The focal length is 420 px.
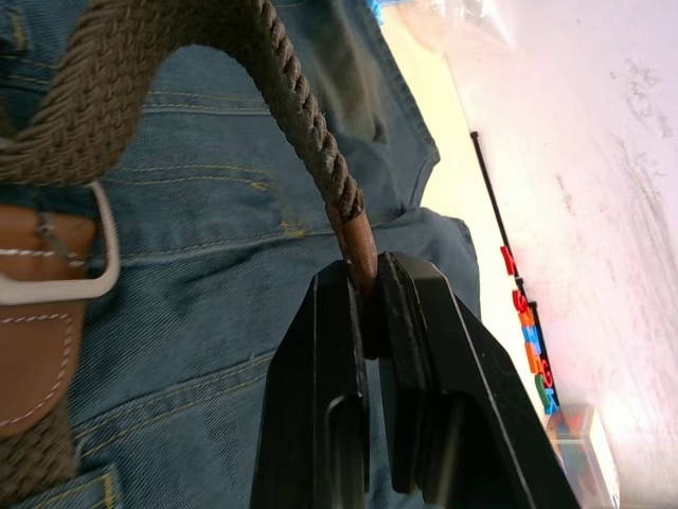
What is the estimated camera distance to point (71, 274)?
12.4 centimetres

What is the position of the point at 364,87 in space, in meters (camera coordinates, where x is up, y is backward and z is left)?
(0.125, -0.319, -0.022)

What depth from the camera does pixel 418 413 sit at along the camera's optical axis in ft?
0.202

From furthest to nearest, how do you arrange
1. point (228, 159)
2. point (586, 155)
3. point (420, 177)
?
1. point (586, 155)
2. point (420, 177)
3. point (228, 159)

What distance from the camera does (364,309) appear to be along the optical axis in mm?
82

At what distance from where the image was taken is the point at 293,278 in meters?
0.217

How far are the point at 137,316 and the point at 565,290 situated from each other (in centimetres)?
58.2

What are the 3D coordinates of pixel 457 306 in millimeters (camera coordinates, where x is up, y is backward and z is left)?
(-10, -72, -21)

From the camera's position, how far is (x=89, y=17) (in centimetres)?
9.4

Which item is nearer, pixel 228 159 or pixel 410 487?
pixel 410 487

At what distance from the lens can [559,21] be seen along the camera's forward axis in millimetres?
549

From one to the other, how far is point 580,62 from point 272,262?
21.57 inches

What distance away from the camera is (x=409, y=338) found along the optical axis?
0.218 ft

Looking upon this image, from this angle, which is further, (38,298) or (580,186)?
(580,186)

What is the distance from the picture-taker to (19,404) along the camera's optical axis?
0.359ft

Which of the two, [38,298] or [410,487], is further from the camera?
[38,298]

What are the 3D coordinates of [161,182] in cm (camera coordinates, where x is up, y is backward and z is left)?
(2.9, -17.9, 7.5)

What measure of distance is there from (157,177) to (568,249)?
0.561 m

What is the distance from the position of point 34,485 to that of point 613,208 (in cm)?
62.8

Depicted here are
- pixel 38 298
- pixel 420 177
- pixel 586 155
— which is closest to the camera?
pixel 38 298

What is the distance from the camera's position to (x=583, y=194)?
1.825ft

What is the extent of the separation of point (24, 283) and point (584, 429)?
1.995 ft

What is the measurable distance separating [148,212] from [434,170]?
34.8 cm
